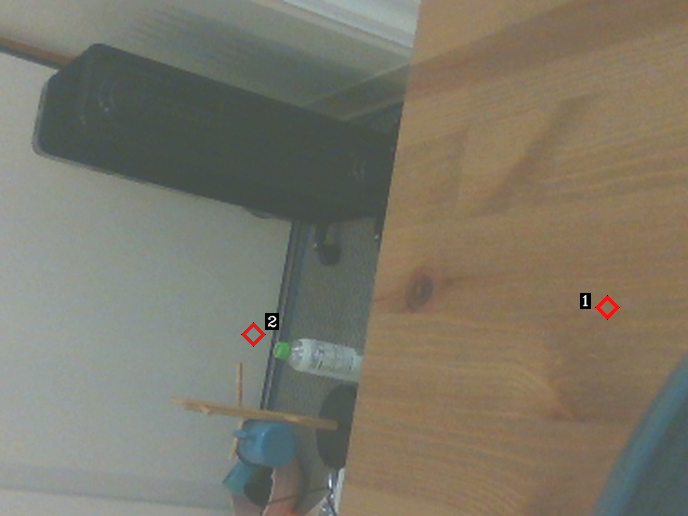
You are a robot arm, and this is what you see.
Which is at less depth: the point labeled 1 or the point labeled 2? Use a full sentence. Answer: For the point labeled 1 versus the point labeled 2, closer to the camera is the point labeled 1.
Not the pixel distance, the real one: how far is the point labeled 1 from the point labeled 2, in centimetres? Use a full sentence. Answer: distance from the point labeled 1 to the point labeled 2 is roughly 196cm
